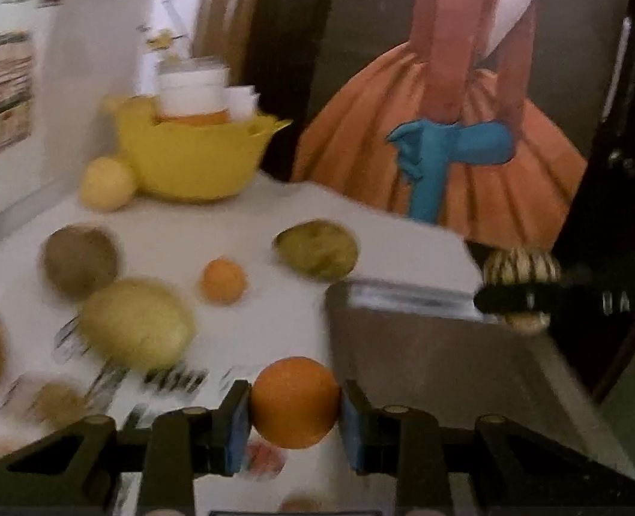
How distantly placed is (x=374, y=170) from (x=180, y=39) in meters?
0.463

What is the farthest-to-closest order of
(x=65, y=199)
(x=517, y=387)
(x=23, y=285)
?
(x=65, y=199), (x=517, y=387), (x=23, y=285)

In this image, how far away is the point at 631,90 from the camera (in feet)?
2.440

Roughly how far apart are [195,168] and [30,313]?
0.242 metres

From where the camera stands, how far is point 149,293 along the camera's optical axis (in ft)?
0.757

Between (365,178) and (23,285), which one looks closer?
(23,285)

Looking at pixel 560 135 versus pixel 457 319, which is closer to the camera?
pixel 457 319

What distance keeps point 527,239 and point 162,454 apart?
95.9 cm

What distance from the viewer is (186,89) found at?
0.440 metres

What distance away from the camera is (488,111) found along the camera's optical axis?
788 millimetres

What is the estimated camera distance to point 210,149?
438 mm

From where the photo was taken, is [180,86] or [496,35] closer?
[180,86]

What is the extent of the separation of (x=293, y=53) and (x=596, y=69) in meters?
0.623

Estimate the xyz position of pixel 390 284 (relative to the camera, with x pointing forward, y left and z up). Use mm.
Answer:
(394, -65, -23)

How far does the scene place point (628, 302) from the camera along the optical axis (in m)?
0.151

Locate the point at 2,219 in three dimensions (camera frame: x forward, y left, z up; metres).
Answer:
(0.315, 0.271, 0.038)

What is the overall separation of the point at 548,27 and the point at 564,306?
796 mm

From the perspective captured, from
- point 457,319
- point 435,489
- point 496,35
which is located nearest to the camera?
point 435,489

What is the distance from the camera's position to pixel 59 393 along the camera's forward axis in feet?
0.583

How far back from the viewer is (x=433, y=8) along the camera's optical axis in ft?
2.331

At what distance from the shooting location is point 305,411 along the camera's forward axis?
0.422 feet

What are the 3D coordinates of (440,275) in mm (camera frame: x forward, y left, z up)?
(481, -136, -18)

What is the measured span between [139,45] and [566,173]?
83.1cm
